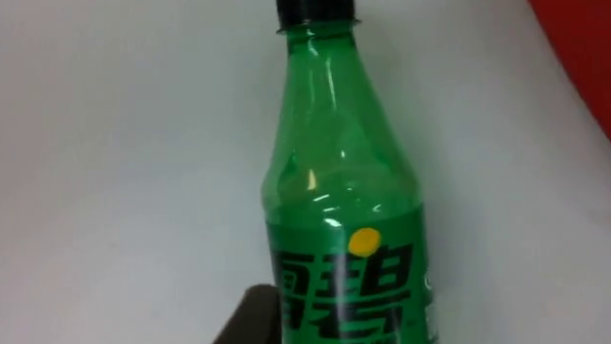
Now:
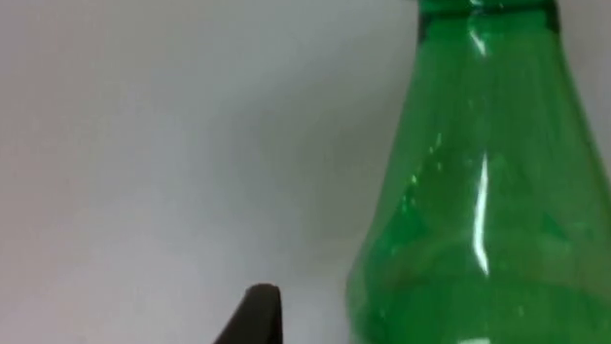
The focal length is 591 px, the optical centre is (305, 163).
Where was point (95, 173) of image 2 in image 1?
[118, 142]
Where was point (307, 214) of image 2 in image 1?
[246, 161]
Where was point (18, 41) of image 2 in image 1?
[72, 66]
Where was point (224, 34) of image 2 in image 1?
[191, 57]
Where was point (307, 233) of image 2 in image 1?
[246, 173]
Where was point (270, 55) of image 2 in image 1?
[218, 67]
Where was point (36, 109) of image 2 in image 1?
[83, 105]
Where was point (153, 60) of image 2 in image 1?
[150, 74]
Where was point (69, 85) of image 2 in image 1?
[102, 90]
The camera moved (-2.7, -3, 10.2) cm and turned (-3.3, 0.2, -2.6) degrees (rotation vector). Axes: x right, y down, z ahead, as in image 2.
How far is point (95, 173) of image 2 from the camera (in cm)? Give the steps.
In image 1: (118, 142)
Lens distortion: small
Corrected for the turn = (118, 142) rotated by (3.3, -0.2, 2.6) degrees = (117, 99)
Parallax in y = 99 - 173 = -74 px
Pixels from centre = 99 - 163 = -64 px
Depth = (focal length × move down - pixels from centre × move ahead) / parallax = (591 × (-3) - (-64) × 10.2) / (-74) = (-1773 - (-652.8)) / (-74) = -1120.2 / (-74) = 15.1 cm
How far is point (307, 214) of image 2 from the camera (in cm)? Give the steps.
In image 1: (246, 161)
Lens distortion: small
Corrected for the turn = (246, 161) rotated by (3.3, -0.2, 2.6) degrees = (245, 124)
Parallax in y = 124 - 214 = -90 px
Pixels from centre = 124 - 163 = -39 px
Depth = (focal length × move down - pixels from centre × move ahead) / parallax = (591 × (-3) - (-39) × 10.2) / (-90) = (-1773 - (-397.8)) / (-90) = -1375.2 / (-90) = 15.3 cm
